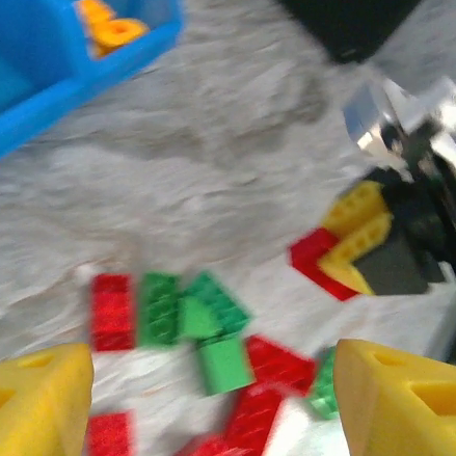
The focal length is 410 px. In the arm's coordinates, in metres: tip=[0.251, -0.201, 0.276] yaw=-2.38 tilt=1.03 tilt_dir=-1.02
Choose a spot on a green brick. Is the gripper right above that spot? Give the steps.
Green brick: pixel (224, 360)
Spot straight below the gripper: (97, 427)
Gap right in the image ≈ 0.094 m
Gap up in the image ≈ 0.050 m
Image right, in the arm's axes = (cos(yaw), sin(yaw)) = (cos(-2.38), sin(-2.38)) = (-0.724, -0.690)
Image up, in the arm's axes = (-sin(yaw), cos(yaw)) = (0.690, -0.724)
Move = gap right × image right + gap up × image up = 0.094 × (-0.724, -0.690) + 0.050 × (0.690, -0.724) = (-0.034, -0.101) m
Goal = tip + move = (0.251, -0.201) + (-0.034, -0.101) = (0.217, -0.302) m
Distance to move = √((-0.034)² + (-0.101)²) = 0.107 m
Lined up (within 0.02 m)? 0.107 ≥ 0.02, so no
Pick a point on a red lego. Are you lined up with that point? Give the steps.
Red lego: pixel (277, 366)
Spot straight below the gripper: (97, 427)
Gap right in the image ≈ 0.147 m
Gap up in the image ≈ 0.052 m
Image right, in the arm's axes = (cos(yaw), sin(yaw)) = (cos(-2.38), sin(-2.38)) = (-0.724, -0.690)
Image up, in the arm's axes = (-sin(yaw), cos(yaw)) = (0.690, -0.724)
Move = gap right × image right + gap up × image up = 0.147 × (-0.724, -0.690) + 0.052 × (0.690, -0.724) = (-0.071, -0.139) m
Goal = tip + move = (0.251, -0.201) + (-0.071, -0.139) = (0.180, -0.340) m
Distance to move = √((-0.071)² + (-0.139)²) = 0.156 m
Lined up (within 0.02 m)? 0.156 ≥ 0.02, so no
